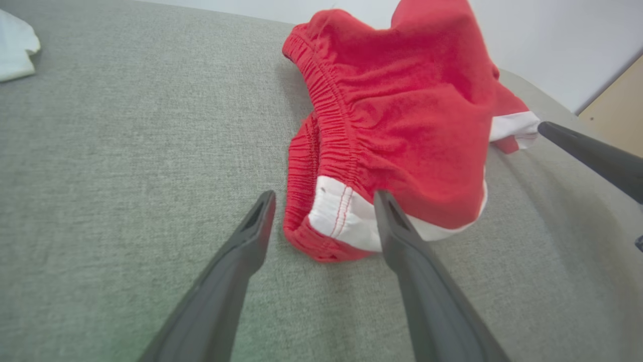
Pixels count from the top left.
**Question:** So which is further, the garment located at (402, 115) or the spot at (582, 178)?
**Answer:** the spot at (582, 178)

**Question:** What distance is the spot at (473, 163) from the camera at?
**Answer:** ~12 centimetres

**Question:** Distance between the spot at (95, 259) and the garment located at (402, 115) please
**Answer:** ~15 centimetres

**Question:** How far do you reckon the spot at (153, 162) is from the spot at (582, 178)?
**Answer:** ~41 centimetres

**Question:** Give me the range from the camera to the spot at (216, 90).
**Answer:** ~17 centimetres

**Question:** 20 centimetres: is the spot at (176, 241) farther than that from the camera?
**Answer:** no

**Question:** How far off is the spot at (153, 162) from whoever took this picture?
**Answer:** ~12 centimetres

